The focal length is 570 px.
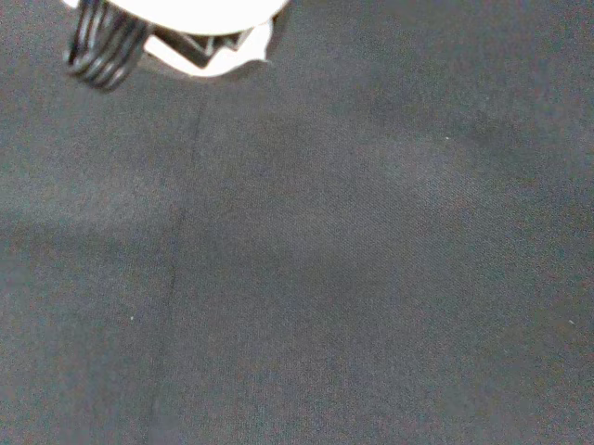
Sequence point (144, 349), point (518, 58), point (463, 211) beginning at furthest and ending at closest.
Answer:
point (518, 58) → point (463, 211) → point (144, 349)

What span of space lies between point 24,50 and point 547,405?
0.225 metres

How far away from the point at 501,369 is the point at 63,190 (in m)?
0.158

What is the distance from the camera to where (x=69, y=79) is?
217 millimetres

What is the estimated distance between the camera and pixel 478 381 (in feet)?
0.583

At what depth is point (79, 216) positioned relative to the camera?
7.70 inches

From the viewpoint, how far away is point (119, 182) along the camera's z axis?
20.1cm

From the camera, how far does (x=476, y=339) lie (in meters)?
0.183

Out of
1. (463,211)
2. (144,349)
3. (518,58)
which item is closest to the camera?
(144,349)

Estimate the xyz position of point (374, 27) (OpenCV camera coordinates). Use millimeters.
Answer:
(30, -80, 231)

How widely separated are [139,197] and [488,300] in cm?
12.4

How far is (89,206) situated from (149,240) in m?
0.025

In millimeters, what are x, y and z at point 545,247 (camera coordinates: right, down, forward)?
(84, 8, 196)

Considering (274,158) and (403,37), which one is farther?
(403,37)

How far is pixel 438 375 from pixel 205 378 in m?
0.072

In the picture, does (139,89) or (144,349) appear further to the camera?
(139,89)

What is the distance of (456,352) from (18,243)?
0.148 meters

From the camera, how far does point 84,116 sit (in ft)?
0.692

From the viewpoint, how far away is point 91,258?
19.0cm

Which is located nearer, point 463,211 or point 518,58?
point 463,211

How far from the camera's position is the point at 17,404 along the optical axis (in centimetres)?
17.1

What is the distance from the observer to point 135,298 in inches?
7.28

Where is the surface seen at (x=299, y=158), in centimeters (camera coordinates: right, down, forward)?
(0.0, -2.4, 20.7)
